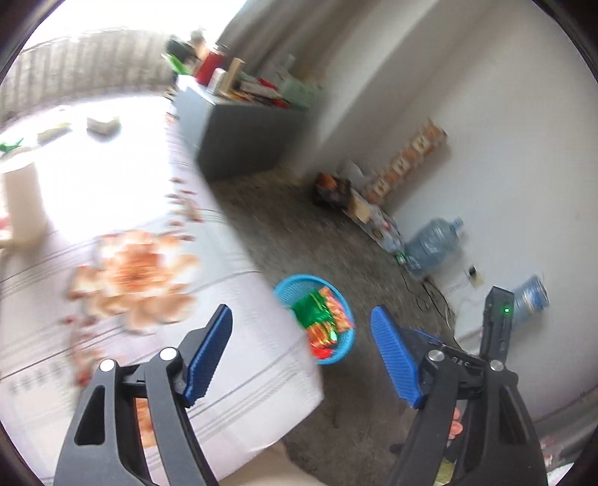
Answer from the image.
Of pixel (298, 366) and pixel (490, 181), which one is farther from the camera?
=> pixel (490, 181)
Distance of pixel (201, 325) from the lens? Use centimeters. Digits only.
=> 18.6
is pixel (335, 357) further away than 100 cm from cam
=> no
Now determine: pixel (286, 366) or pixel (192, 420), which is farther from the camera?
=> pixel (286, 366)
